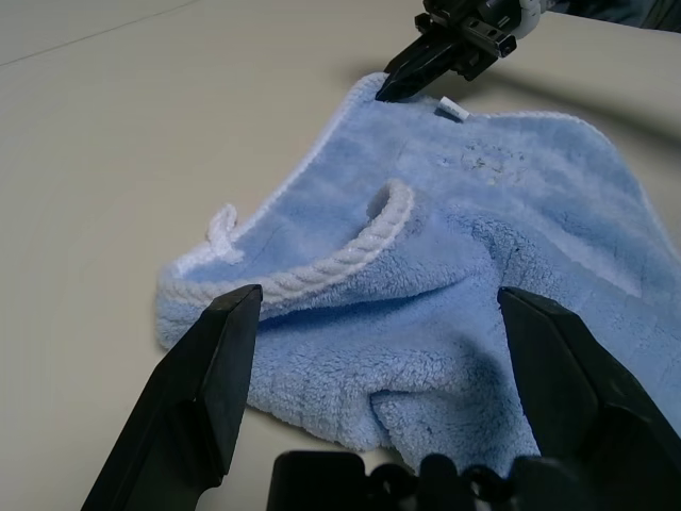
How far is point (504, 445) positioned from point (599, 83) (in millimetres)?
406

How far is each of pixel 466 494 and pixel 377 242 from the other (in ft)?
0.336

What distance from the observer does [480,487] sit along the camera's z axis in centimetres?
6.4

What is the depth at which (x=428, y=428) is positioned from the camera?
13.5 cm

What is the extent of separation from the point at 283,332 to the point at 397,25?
438 mm

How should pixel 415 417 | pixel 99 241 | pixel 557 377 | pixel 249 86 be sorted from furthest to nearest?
pixel 249 86 → pixel 99 241 → pixel 415 417 → pixel 557 377

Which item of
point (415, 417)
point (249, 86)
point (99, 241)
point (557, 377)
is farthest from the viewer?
point (249, 86)

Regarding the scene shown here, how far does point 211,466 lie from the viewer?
84 millimetres

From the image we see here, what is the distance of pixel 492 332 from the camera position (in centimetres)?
16.1

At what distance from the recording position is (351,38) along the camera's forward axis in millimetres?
436

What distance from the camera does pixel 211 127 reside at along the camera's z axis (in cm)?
29.8

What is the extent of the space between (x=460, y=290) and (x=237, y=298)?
0.104m

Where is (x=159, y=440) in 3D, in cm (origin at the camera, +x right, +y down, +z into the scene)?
(-2.9, 2.9, 6.8)

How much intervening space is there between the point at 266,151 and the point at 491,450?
22.3cm

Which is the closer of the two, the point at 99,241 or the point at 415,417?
the point at 415,417

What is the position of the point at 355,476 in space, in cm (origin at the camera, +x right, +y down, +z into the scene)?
(0.2, 3.3, 6.4)

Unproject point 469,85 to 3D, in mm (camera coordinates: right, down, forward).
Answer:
(117, -157, 377)

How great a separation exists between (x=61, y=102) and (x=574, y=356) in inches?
14.42

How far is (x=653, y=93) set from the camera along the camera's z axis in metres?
0.396

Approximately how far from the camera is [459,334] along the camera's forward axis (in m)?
0.158

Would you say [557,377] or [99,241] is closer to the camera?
[557,377]

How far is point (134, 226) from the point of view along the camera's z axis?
22.5 centimetres

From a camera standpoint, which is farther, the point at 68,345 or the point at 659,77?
the point at 659,77
